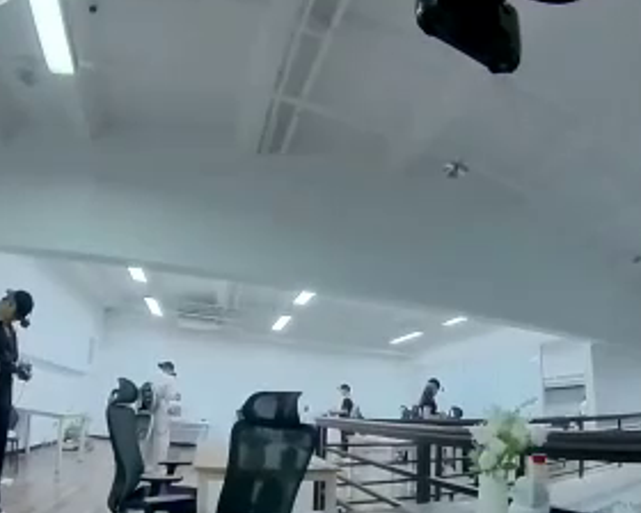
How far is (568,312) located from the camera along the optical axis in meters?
3.811

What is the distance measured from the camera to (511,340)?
14.470 feet

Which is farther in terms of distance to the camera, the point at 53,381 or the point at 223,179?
the point at 53,381

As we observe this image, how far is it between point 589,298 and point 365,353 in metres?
3.426

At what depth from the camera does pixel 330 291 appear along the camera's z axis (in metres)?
2.986

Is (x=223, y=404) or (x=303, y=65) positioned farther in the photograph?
(x=223, y=404)

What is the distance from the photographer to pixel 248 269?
9.350 ft

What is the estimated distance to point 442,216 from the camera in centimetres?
360.0

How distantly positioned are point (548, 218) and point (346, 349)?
3.401 metres

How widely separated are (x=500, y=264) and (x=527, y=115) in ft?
5.370

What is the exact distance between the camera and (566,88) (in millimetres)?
2399

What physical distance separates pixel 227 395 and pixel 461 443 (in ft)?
15.006

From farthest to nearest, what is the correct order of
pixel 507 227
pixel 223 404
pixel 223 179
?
1. pixel 223 404
2. pixel 507 227
3. pixel 223 179

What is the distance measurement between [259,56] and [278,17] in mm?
332

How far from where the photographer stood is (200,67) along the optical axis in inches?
97.43

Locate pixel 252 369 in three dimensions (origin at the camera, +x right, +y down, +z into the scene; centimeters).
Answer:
(-108.1, 174.2, 515.9)

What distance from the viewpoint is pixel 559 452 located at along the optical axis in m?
0.649

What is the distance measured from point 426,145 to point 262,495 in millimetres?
3137

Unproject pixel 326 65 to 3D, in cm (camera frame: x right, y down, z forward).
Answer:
(2.8, -144.4, 254.4)

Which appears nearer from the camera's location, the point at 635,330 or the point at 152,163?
the point at 152,163

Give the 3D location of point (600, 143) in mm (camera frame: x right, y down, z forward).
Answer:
(2635, -1229, 2773)

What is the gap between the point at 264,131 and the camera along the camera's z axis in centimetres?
299.1

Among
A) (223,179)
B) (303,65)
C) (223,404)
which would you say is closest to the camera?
(303,65)
